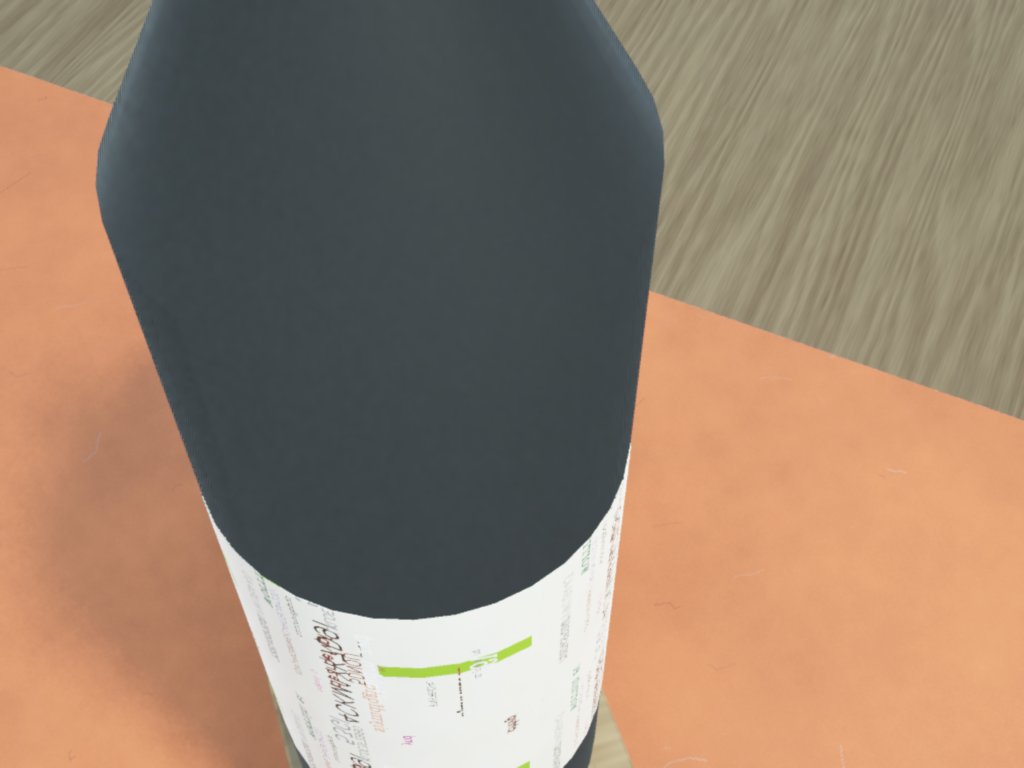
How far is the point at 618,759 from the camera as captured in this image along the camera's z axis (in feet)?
1.27

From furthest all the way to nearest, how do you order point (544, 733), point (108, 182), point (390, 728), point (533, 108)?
point (544, 733), point (390, 728), point (108, 182), point (533, 108)

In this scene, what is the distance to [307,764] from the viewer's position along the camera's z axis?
0.35m

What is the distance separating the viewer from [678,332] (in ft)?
1.85

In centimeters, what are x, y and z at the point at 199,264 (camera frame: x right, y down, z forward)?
(-4.3, -1.6, 18.2)

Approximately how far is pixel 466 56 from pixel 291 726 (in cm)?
21.4

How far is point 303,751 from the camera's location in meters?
0.34

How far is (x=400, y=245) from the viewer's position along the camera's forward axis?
17.5 cm

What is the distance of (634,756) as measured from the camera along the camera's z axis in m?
0.46

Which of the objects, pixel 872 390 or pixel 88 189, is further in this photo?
pixel 88 189

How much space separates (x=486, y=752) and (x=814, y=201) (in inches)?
65.31

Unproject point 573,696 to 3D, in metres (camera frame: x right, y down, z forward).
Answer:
(0.014, 0.073, 0.313)

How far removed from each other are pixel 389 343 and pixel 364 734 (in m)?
0.14

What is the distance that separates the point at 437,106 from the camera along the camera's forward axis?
6.64 inches

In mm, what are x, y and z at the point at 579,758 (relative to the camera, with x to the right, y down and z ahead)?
(18, 101, 360)

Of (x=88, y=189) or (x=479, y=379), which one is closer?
(x=479, y=379)

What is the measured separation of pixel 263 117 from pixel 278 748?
332mm

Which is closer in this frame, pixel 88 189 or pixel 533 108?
pixel 533 108

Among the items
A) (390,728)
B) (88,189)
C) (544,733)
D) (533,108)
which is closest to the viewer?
(533,108)

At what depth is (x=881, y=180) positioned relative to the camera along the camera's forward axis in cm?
189.4

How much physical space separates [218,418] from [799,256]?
65.79 inches

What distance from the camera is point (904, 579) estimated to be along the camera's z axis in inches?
19.45

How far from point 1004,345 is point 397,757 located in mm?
1569
